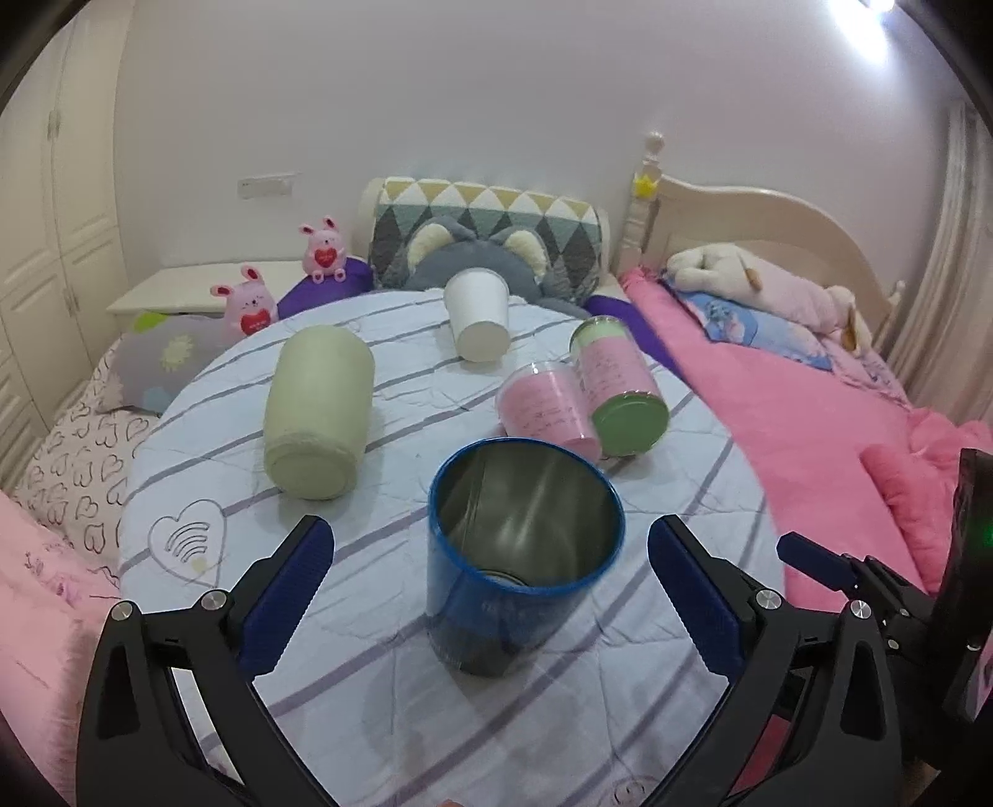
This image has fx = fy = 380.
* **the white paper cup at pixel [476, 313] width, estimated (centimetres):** 5.9
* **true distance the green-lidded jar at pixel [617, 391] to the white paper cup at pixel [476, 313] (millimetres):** 155
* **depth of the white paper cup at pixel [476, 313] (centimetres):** 35.1
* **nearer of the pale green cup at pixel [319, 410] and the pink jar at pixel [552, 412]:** pale green cup
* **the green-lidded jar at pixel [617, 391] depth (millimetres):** 265
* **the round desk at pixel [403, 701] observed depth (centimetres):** 13.9
